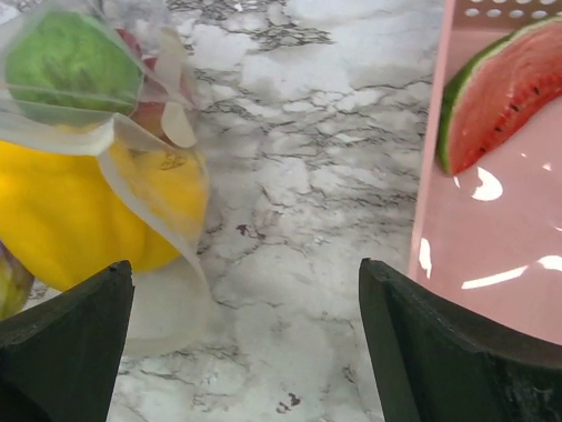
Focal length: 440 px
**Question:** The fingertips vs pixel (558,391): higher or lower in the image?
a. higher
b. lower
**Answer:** a

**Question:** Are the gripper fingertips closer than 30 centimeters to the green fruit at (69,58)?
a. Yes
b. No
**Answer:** a

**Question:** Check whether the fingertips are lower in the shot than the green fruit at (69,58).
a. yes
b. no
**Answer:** a

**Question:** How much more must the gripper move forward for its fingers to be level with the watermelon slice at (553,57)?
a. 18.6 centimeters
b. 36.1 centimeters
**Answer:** a

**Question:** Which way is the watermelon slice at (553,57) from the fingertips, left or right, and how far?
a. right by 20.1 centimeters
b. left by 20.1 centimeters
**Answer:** a

